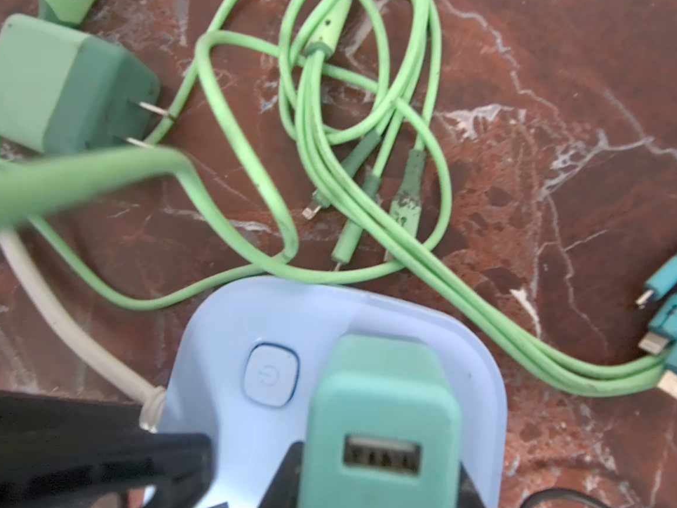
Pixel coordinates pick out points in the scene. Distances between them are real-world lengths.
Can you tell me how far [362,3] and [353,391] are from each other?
0.453 feet

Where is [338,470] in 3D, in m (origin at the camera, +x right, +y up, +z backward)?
(0.000, -0.033, -0.067)

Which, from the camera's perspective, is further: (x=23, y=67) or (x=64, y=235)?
(x=64, y=235)

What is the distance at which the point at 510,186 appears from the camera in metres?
0.14

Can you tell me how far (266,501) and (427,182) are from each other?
0.348ft

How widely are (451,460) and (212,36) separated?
158mm

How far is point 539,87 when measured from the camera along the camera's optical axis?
142 mm

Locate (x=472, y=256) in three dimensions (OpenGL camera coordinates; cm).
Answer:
(4.9, -0.1, -14.2)

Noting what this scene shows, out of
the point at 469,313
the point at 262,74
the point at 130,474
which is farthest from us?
the point at 262,74

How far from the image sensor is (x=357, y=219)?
5.28 inches

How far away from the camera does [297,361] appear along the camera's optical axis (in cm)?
11.6

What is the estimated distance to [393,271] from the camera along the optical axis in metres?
0.14

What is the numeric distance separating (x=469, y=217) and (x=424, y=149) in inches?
1.13

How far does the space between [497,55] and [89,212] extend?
0.17 m

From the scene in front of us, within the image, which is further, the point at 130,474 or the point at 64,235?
the point at 64,235

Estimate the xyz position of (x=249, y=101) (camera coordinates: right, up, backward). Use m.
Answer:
(-0.034, 0.056, -0.157)

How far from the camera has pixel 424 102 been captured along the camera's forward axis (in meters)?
0.14

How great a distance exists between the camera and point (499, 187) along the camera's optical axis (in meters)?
0.14

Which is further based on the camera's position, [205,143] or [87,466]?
[205,143]

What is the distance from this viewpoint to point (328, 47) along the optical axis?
5.43 inches

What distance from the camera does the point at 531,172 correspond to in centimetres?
14.0

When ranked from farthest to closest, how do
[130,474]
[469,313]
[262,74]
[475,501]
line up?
[262,74] > [469,313] > [130,474] > [475,501]

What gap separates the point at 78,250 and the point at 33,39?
7.1 centimetres
